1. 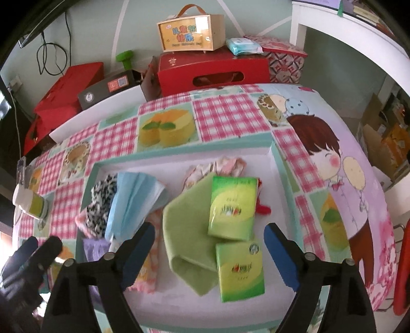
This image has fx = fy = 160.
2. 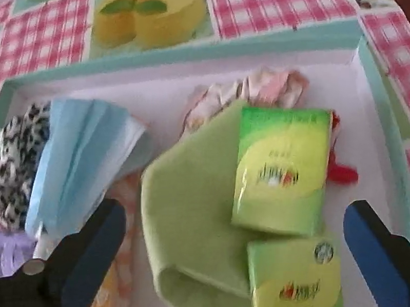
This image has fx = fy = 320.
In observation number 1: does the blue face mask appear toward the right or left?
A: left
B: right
A: left
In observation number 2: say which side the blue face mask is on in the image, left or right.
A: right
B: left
B: left
